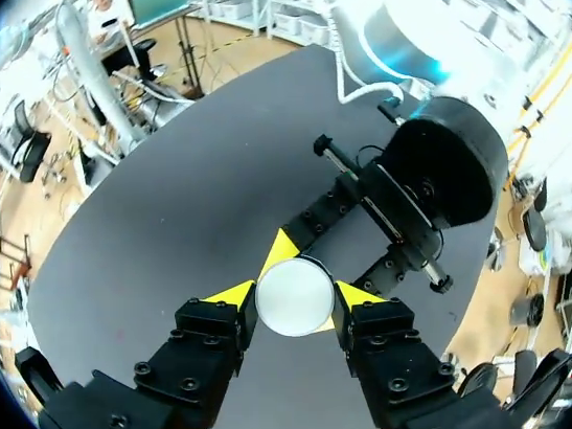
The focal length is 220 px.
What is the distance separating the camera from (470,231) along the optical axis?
1.051 feet

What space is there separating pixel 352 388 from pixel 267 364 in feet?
0.42

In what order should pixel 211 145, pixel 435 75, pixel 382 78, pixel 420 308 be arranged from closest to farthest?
pixel 435 75
pixel 382 78
pixel 420 308
pixel 211 145

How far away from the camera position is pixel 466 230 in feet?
1.05

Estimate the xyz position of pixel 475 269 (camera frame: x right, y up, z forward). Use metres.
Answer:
(0.355, -0.110, 0.292)

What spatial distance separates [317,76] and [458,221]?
1.618ft

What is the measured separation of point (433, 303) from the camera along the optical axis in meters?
0.28

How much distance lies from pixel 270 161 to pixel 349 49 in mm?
218

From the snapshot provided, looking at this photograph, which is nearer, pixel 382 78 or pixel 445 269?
pixel 382 78

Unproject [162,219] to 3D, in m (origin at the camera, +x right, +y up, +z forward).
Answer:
(-0.200, -0.009, 0.318)

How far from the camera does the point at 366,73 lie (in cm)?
23.3

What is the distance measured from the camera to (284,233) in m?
0.14

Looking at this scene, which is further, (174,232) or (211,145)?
(211,145)

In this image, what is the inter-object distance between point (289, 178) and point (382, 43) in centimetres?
24.1

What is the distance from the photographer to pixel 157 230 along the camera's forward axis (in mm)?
310

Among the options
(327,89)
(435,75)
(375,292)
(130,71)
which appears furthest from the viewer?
(130,71)

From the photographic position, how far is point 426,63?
16.0 centimetres

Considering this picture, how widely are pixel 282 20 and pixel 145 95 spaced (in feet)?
4.88

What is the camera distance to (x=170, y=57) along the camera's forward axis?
1.78 m

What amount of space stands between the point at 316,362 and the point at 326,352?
0.02 m

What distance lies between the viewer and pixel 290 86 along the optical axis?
17.16 inches

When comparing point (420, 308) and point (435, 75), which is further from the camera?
point (420, 308)

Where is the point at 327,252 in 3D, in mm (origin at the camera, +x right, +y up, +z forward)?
(59, -55, 308)
